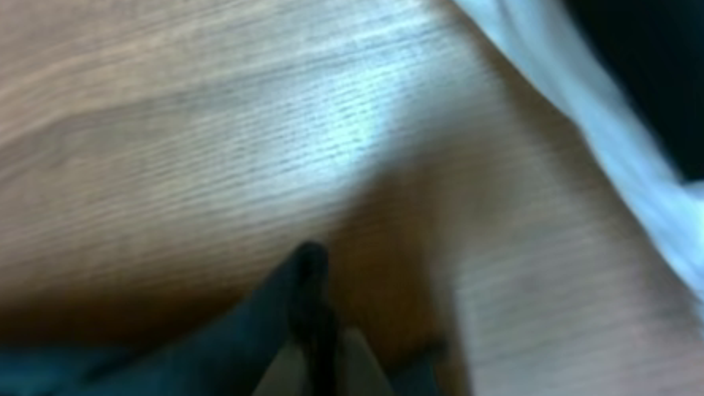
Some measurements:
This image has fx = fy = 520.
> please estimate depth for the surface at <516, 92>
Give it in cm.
20.7 cm
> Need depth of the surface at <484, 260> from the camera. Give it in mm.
221 mm
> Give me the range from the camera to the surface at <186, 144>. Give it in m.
0.229 m
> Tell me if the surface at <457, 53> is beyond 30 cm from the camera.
nope
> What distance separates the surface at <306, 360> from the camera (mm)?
79 mm
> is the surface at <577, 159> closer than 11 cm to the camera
nope
